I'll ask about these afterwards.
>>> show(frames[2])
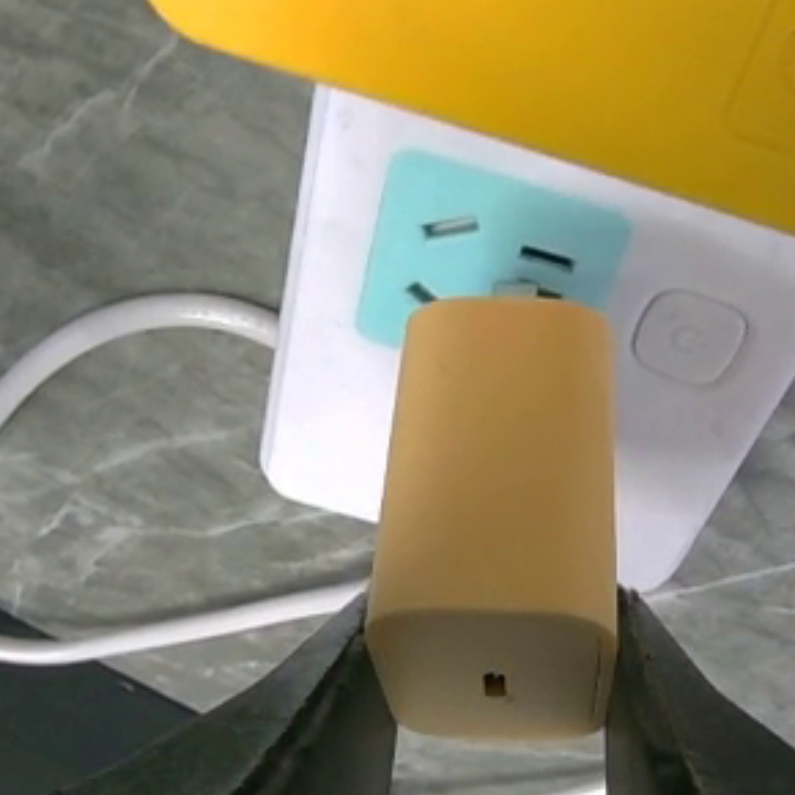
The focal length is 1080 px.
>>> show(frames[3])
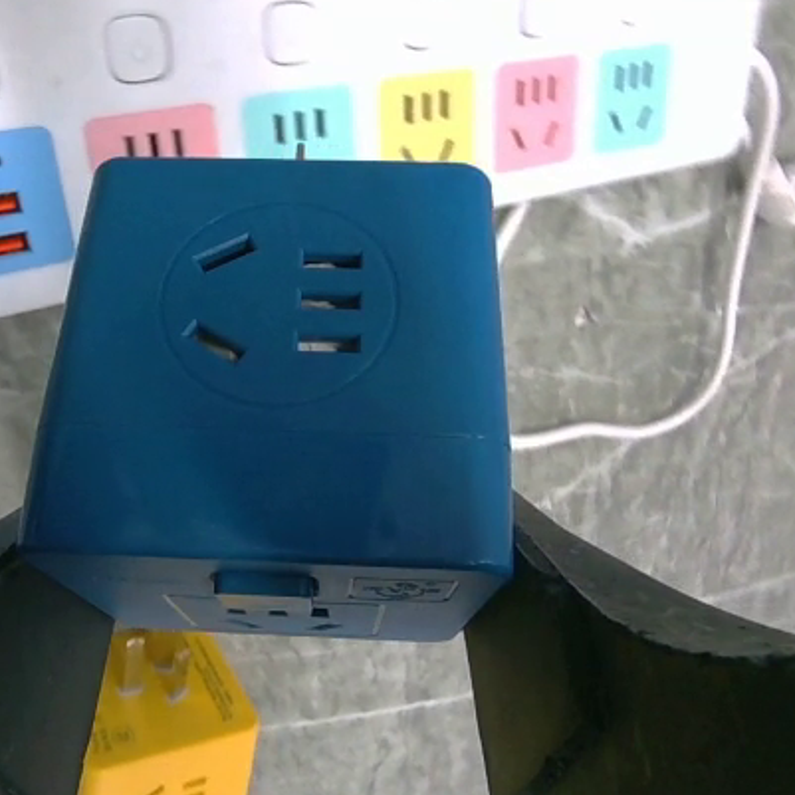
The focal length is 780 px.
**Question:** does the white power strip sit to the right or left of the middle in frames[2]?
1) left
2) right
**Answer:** 2

